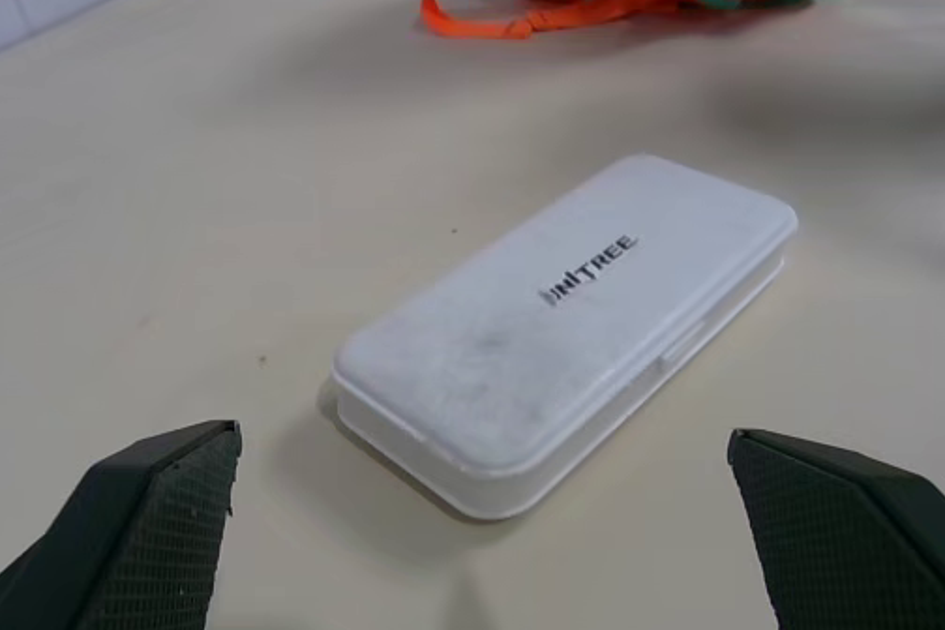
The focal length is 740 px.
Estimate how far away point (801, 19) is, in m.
0.39
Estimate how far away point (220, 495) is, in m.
0.10
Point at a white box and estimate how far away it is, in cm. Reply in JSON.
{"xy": [486, 385], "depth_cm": 19.1}
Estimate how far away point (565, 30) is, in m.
0.41
